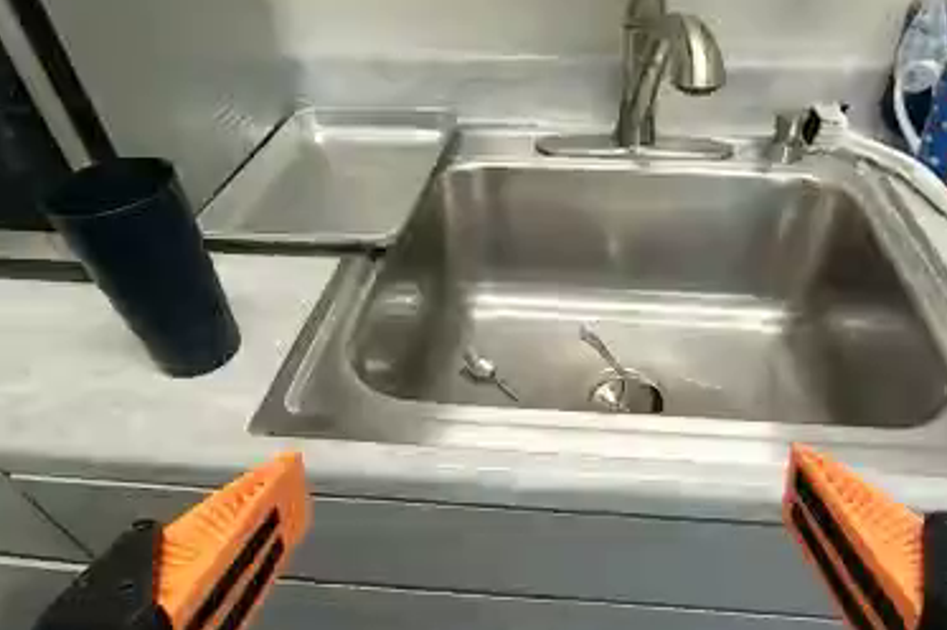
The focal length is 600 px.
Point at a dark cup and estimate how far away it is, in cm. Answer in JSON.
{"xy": [153, 270], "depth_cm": 41.5}
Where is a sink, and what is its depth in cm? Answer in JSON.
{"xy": [775, 290], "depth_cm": 77.7}
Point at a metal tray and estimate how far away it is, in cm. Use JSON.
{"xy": [333, 171], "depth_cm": 72.0}
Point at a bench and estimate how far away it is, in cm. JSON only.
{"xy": [36, 387], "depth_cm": 48.5}
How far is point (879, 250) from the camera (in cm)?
61.8
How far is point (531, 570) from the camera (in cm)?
50.1
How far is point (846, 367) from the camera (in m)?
0.658
